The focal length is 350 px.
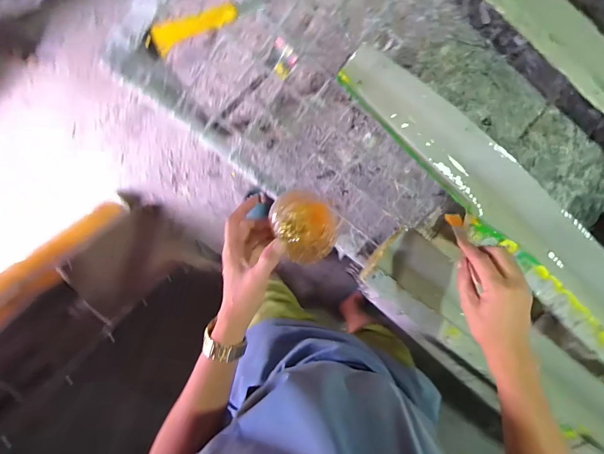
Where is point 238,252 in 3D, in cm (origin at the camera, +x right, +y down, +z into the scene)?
(-7.8, 3.2, 44.0)

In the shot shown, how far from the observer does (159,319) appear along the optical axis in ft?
3.51

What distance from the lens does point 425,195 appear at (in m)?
0.62

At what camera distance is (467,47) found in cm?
56.7

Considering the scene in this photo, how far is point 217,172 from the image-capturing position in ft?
4.64

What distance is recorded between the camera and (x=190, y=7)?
526 mm

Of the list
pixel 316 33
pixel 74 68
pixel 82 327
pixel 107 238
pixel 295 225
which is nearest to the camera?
pixel 295 225

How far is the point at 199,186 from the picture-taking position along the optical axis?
56.64 inches

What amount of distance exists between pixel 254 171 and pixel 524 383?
465 millimetres

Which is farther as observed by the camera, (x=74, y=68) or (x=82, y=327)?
(x=74, y=68)

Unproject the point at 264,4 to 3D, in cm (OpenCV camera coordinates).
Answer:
(-5.8, -33.8, 53.9)

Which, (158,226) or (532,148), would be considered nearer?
(532,148)

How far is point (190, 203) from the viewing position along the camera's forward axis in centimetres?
144.5

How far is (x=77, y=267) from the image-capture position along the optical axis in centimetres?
107.1

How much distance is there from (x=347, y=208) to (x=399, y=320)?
248mm

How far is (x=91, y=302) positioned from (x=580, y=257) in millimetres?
1221

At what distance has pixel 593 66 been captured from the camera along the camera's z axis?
550mm

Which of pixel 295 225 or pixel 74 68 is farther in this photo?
pixel 74 68

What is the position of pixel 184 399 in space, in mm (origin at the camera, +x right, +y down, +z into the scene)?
(-143, 211, 433)

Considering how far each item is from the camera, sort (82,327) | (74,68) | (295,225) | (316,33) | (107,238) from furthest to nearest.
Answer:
(74,68) > (107,238) > (82,327) > (316,33) > (295,225)

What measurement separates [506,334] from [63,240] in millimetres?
1200

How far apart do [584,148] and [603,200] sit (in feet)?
0.33

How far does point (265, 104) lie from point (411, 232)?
0.31m
